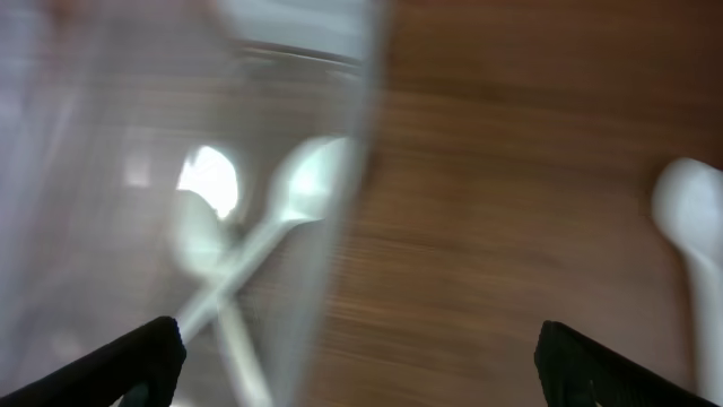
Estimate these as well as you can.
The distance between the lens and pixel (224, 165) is 0.251 meters.
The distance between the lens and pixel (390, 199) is 0.236 meters.
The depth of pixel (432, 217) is 0.231 meters.
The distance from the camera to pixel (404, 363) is 0.219 meters.
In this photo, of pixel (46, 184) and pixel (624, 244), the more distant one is pixel (46, 184).
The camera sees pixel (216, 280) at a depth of 0.239 meters.
